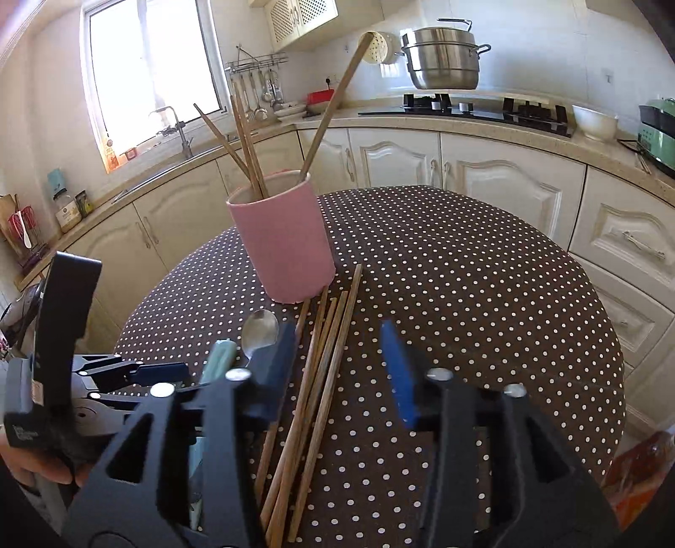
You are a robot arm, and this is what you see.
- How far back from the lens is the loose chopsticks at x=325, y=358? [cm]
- It's roughly 19 centimetres from the lens.
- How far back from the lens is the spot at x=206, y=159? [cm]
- It's roughly 98 centimetres from the lens.
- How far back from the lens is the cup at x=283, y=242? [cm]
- It's roughly 21 centimetres from the lens.
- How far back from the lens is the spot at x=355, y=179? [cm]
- It's roughly 103 centimetres from the lens.
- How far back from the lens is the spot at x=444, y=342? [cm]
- It's roughly 18 centimetres from the lens.
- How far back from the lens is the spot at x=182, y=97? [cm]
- It's roughly 123 centimetres from the lens.
